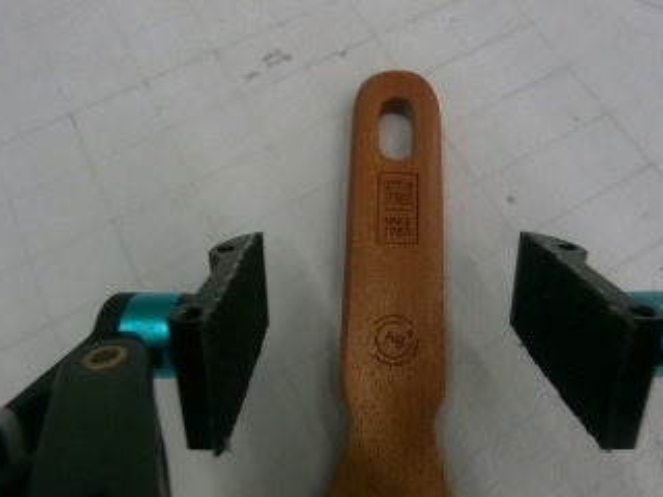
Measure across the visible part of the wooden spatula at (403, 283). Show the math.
Actual size ≈ 2.4 cm
Opposite edges: (344, 283), (444, 283)
Size in the image = 444 - 344 = 100 px
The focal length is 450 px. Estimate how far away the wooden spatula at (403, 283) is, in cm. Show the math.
Distance from the camera = focal length * actual size / size in the image = 450 * 2.4 / 100 = 10.8 cm
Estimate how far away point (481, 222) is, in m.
0.125
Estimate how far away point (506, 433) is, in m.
0.109
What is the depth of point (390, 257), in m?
0.112
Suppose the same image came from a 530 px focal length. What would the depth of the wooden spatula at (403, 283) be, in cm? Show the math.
Distance from the camera = focal length * actual size / size in the image = 530 * 2.4 / 100 = 12.7 cm
